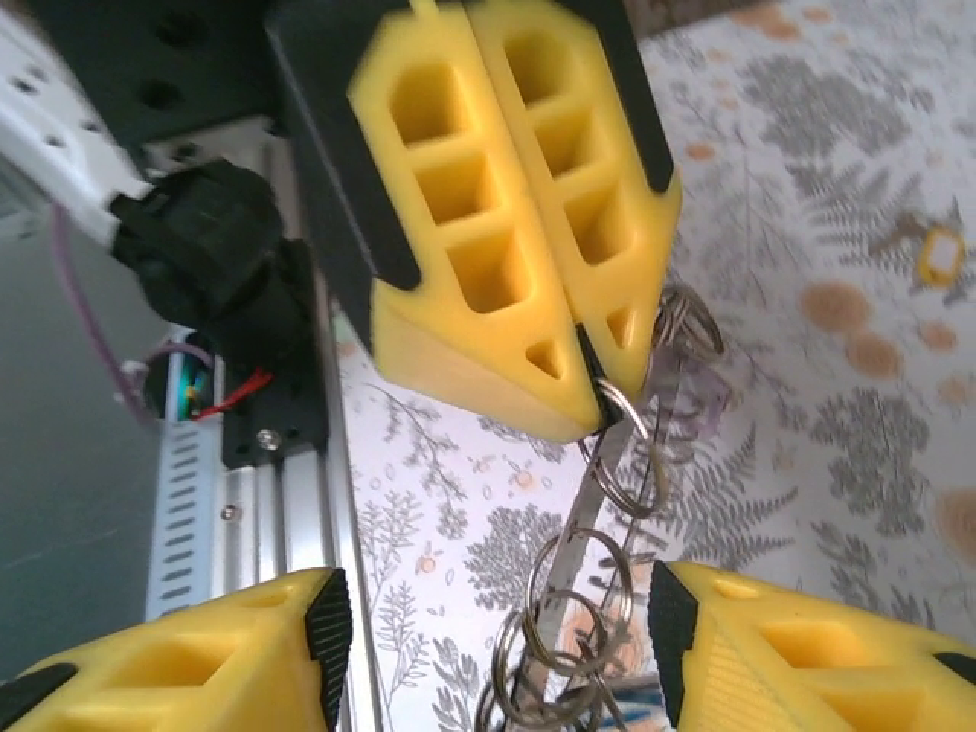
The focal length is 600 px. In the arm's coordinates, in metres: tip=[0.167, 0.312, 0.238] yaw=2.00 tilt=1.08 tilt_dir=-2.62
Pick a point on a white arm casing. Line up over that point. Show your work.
White arm casing: at (55, 138)
Where the gripper would land: (579, 726)
Error right in the image ≈ -0.226 m
Error up in the image ≈ 0.242 m
Image right, in the arm's axes = (cos(yaw), sin(yaw)) = (cos(2.00), sin(2.00)) = (-0.416, 0.909)
Image up, in the arm's axes = (-sin(yaw), cos(yaw)) = (-0.909, -0.416)
Move = error right × image right + error up × image up = -0.226 × (-0.416, 0.909) + 0.242 × (-0.909, -0.416) = (-0.126, -0.306) m
Target = tip + move = (0.167, 0.312) + (-0.126, -0.306) = (0.041, 0.006) m
Distance to move = √((-0.126)² + (-0.306)²) = 0.331 m
Lined up before the move (within 0.02 m)? 0.331 ≥ 0.02, so no
